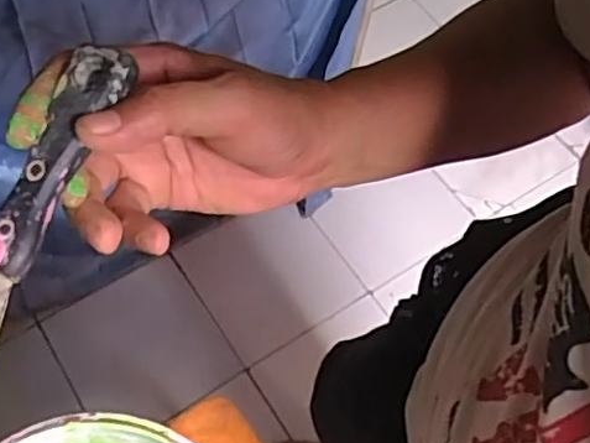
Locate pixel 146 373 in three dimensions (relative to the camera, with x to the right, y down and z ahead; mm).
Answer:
(-278, 278, 1323)

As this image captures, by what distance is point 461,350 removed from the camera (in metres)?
0.432

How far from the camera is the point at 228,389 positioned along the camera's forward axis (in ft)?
4.552

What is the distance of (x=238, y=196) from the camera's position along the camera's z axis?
33.8cm

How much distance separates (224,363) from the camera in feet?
4.581

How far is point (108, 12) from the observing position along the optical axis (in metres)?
0.868

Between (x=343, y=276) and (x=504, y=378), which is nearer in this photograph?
(x=504, y=378)

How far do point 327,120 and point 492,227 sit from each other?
1.183 feet

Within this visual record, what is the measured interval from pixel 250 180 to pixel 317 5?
2.879 feet

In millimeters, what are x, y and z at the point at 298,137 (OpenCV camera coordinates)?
(1, -36, 308)

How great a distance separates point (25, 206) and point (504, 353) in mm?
253

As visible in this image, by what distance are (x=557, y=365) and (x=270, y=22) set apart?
935 mm

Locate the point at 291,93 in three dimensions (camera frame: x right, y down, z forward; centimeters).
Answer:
(-0.2, -5.6, 30.8)

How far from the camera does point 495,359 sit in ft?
1.283

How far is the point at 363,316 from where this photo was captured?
59.52 inches

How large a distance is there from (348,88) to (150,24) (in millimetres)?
638

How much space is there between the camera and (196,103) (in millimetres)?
270

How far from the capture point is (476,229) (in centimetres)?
65.7

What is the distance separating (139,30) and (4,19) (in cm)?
17.2
